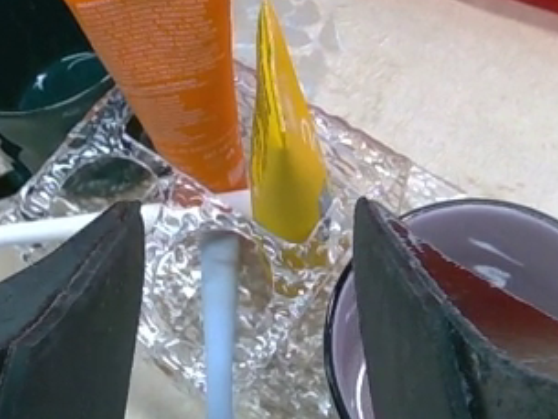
<question>Need depth of the yellow-orange tube seen at (282, 128) from the camera.
Options: 169 millimetres | 96 millimetres</question>
<answer>169 millimetres</answer>
<question>Would you say the point at (540, 412) is behind the point at (306, 116), depth-wise, from the camera's view?
Options: Yes | No</question>
<answer>No</answer>
<question>Can you tell me whether the point at (105, 218) or the orange tube seen at (161, 55) is closer to the camera?
Options: the orange tube seen at (161, 55) | the point at (105, 218)</question>
<answer>the point at (105, 218)</answer>
<question>What's the depth of the point at (549, 361) in this frame?
Options: 126 millimetres | 70 millimetres</question>
<answer>70 millimetres</answer>
